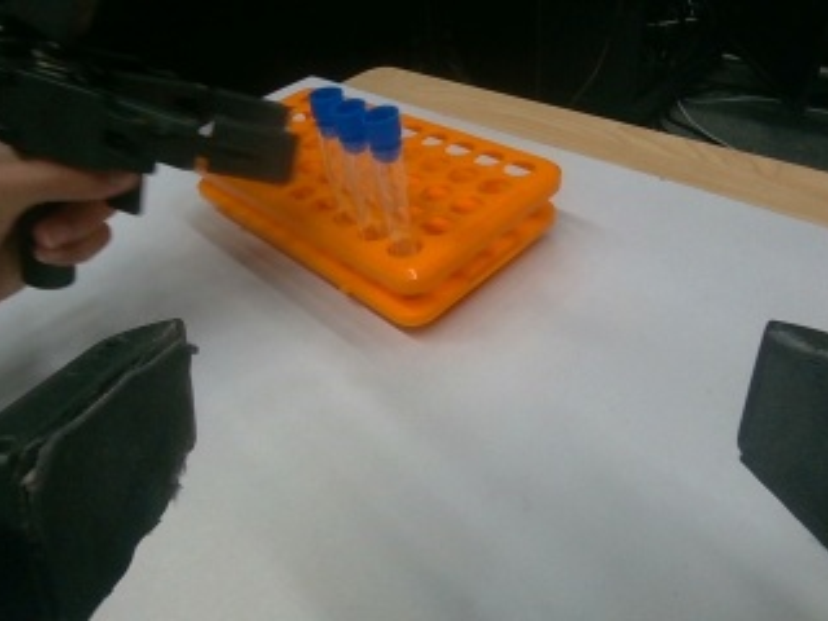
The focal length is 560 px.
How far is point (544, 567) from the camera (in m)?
0.202
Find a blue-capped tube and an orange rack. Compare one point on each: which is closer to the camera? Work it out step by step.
Blue-capped tube: pixel (384, 115), depth ≈ 23.6 cm
Orange rack: pixel (482, 187), depth ≈ 31.1 cm
Compare the depths: 23.6 < 31.1
Closer to the camera: blue-capped tube
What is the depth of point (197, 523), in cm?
23.4
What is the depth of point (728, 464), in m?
0.220
